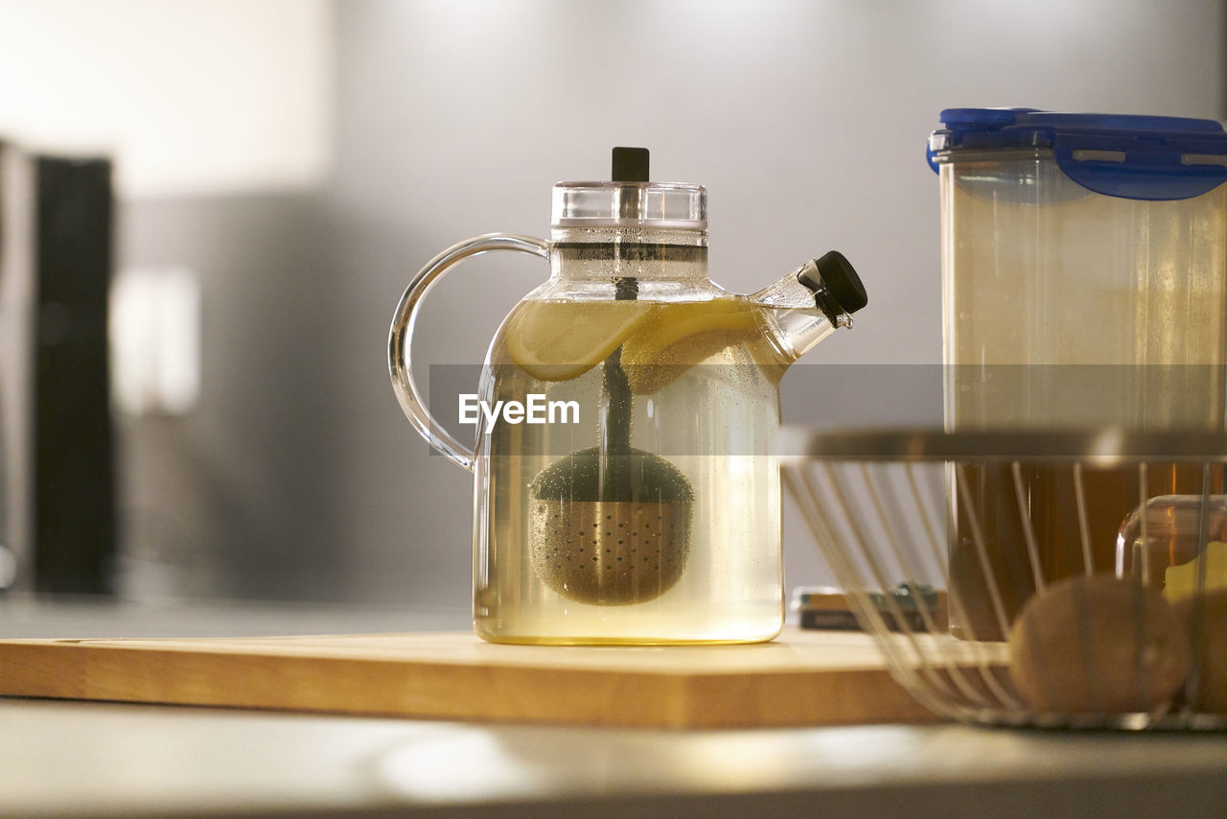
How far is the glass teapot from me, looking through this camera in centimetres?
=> 92.0 centimeters
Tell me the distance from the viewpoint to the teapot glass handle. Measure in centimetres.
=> 101.3 centimeters
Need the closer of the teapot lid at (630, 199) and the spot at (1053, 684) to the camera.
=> the spot at (1053, 684)
